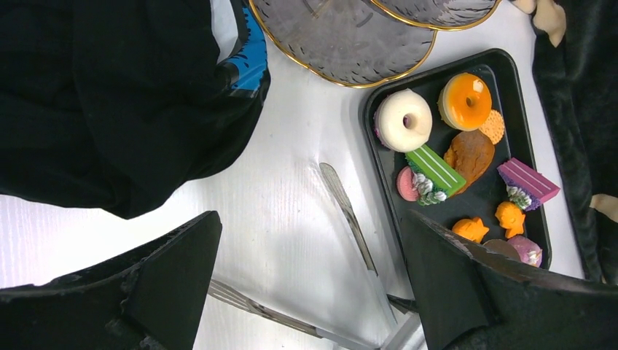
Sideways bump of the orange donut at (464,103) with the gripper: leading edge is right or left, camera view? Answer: right
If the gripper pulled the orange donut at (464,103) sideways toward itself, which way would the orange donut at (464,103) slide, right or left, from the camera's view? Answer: left
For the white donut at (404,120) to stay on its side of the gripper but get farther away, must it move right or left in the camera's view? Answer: right
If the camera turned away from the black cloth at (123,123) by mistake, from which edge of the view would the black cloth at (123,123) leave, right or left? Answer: left
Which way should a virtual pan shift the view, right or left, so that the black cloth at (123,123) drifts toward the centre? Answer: left
